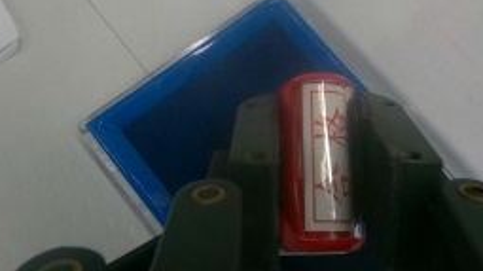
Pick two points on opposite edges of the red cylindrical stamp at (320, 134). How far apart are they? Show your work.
True size ~ 3.9 cm
Edge pixels: (319, 72), (322, 250)
Size in pixels = sqrt((322 - 319)**2 + (250 - 72)**2) = 178 px
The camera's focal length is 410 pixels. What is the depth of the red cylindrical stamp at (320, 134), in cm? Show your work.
Depth = focal length * true size / size in pixels = 410 * 3.9 / 178 = 9.0 cm
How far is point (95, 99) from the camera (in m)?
0.151
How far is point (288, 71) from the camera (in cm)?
14.8
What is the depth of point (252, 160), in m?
0.077
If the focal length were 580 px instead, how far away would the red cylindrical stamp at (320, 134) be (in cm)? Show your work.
Depth = focal length * true size / size in pixels = 580 * 3.9 / 178 = 12.7 cm
